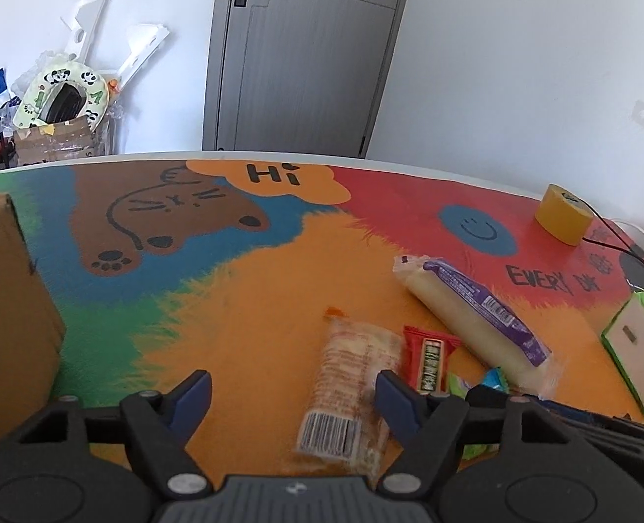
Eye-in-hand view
What depth does the camera see the long purple-labelled roll located at [475, 318] at?
Answer:
210 millimeters.
I wonder if the red bar located at [428, 358] is further away from the camera than the yellow tape roll located at [562, 214]. Reply YES or NO.
Answer:
NO.
hey which is further back, the point at [266, 469] or the point at [379, 292]
Answer:
The point at [379, 292].
For my depth test, please say which of the point at [140, 404] and the point at [101, 78] is the farther object.
Answer:
The point at [101, 78].
